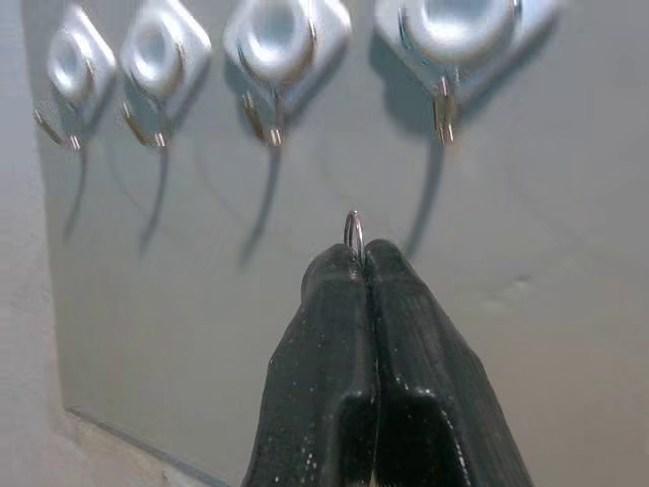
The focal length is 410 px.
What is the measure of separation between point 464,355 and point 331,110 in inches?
4.09

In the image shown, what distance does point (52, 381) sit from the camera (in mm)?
260

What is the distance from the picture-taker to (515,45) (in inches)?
4.47

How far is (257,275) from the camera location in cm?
17.0

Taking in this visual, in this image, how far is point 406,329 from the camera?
6.4 centimetres

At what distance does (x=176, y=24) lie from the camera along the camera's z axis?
16.4 cm

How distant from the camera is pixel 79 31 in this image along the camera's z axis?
0.628ft

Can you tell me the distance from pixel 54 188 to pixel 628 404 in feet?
0.893

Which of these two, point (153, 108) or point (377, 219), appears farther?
point (153, 108)

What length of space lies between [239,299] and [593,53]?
147 millimetres

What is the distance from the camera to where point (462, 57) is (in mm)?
118

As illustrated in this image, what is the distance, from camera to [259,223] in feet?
0.543

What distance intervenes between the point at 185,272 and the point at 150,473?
123 millimetres

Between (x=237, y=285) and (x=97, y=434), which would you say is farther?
(x=97, y=434)

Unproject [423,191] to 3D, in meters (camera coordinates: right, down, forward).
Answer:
(0.032, -0.015, 0.133)

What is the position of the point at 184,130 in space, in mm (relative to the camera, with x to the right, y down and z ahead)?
(-61, -47, 176)

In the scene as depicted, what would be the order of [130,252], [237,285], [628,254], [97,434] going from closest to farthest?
1. [628,254]
2. [237,285]
3. [130,252]
4. [97,434]
